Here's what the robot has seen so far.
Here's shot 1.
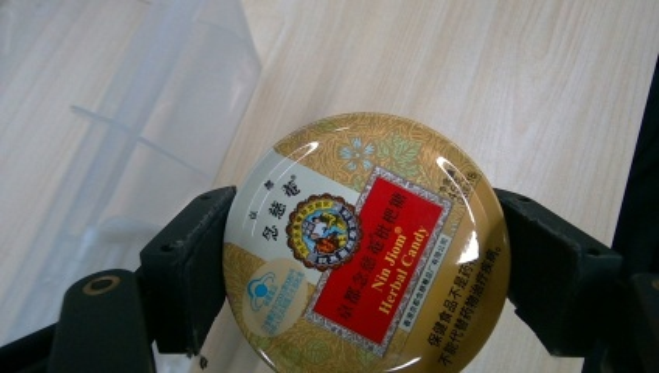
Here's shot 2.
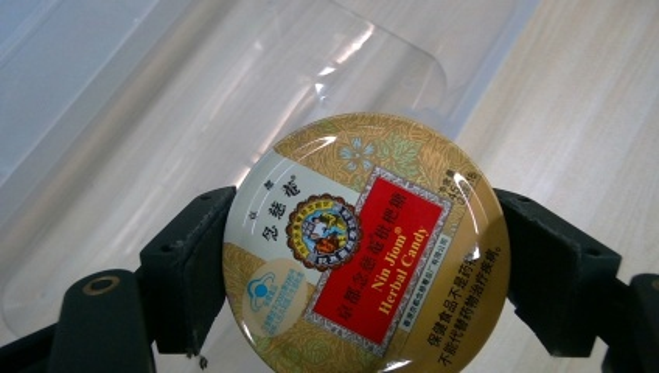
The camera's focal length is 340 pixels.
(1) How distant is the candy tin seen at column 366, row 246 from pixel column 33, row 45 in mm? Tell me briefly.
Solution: Roughly 305 mm.
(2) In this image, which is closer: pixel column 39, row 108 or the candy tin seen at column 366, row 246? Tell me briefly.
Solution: The candy tin seen at column 366, row 246, by the look of it.
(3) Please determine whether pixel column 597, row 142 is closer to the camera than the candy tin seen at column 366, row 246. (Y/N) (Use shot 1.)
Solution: N
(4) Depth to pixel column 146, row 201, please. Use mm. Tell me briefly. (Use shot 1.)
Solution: The depth is 195 mm.
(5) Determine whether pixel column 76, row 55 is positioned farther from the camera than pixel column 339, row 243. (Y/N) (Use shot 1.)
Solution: Y
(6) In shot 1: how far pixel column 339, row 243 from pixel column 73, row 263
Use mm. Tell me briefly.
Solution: About 186 mm, straight-line.
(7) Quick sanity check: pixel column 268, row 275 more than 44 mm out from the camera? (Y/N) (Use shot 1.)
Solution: Y
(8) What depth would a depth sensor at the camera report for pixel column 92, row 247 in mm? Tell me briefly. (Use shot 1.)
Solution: I'd say 190 mm.
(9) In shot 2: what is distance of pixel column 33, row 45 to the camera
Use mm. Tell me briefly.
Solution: 247 mm, roughly.
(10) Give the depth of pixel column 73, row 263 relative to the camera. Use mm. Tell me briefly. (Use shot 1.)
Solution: Looks like 189 mm.
